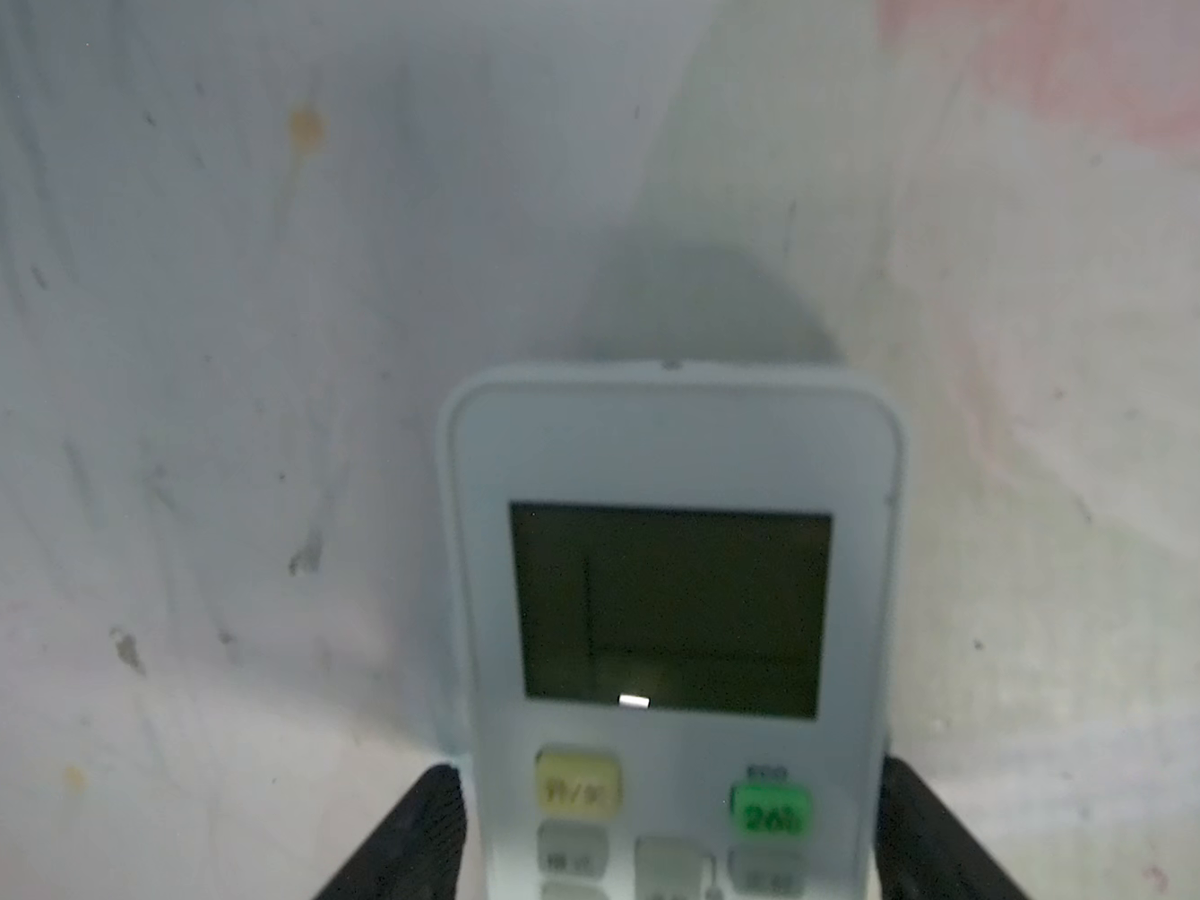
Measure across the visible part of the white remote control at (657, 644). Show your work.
True span ~ 5.4 cm
Edge pixels: (453, 644), (889, 644)
Apparent span = 889 - 453 = 436 px
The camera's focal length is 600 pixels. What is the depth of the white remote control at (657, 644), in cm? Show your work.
Distance = focal length * true span / apparent span = 600 * 5.4 / 436 = 7.4 cm
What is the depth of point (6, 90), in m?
0.08
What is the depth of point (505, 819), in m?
0.09
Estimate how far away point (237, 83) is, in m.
0.08
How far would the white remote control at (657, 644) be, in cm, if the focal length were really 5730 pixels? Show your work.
Distance = focal length * true span / apparent span = 5730 * 5.4 / 436 = 71.0 cm
